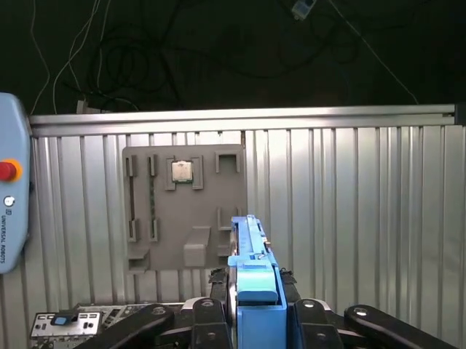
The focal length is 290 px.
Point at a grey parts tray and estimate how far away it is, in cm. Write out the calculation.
Position in the image: (185, 190)
Opposite edges: (125, 210), (246, 204)
Size in pixels = sqrt((246 - 125)**2 + (210 - 204)**2) = 121 px
Physical size ~ 20.5 cm
Depth = focal length * physical size / size in pixels = 290 * 20.5 / 121 = 49.1 cm
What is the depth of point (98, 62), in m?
1.291
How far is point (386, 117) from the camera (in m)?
0.505
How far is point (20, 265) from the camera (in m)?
0.503
